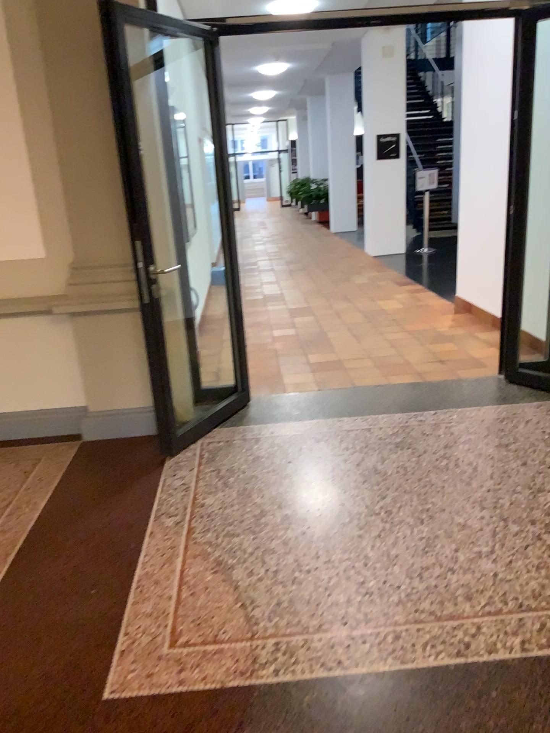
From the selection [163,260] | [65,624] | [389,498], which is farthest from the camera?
[163,260]

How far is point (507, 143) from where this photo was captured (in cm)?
372

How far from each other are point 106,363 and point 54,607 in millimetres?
1666

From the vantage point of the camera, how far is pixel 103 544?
8.71ft

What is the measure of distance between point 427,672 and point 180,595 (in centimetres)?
92

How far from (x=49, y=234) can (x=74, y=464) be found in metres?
1.33

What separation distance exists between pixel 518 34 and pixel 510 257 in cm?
130

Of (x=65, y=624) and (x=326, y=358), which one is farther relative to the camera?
(x=326, y=358)

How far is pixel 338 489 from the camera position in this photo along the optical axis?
2986 mm

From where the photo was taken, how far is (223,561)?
2479 mm

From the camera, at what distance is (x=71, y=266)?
3.57 meters

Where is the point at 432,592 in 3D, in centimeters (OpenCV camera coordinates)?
(58, 85, 221)

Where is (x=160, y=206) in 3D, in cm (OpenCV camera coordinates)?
(-67, -90, 362)

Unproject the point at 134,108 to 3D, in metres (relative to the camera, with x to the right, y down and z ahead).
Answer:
(-0.76, -1.37, 3.35)

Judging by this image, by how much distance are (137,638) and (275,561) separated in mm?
614

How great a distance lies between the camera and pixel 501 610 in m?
2.11

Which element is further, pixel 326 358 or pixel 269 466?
pixel 326 358

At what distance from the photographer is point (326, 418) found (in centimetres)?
387

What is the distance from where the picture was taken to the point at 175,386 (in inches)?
159

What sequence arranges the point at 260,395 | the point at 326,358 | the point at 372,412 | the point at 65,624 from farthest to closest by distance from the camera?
the point at 326,358
the point at 260,395
the point at 372,412
the point at 65,624

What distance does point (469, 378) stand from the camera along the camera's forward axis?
14.1 ft

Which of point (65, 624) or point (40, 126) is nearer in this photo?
point (65, 624)

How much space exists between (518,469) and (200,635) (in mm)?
1815
